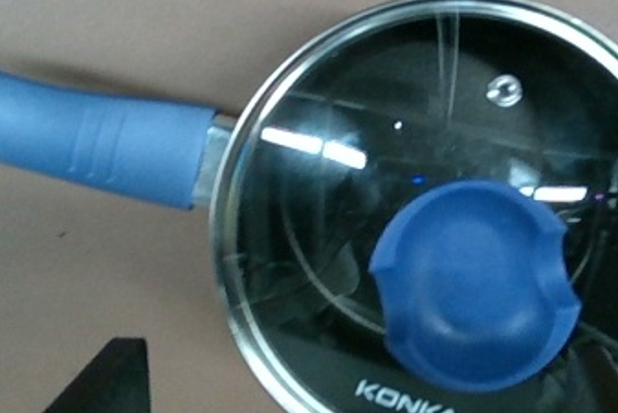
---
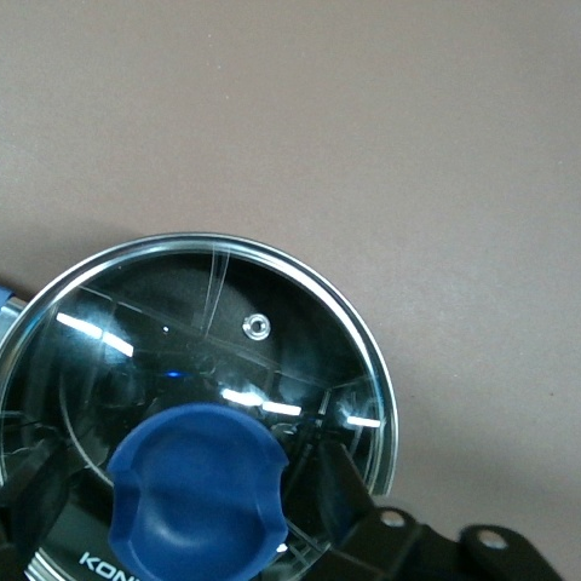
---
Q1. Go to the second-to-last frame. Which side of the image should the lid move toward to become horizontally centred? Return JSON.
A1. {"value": "left"}

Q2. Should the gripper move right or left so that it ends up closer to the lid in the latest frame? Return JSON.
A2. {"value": "left"}

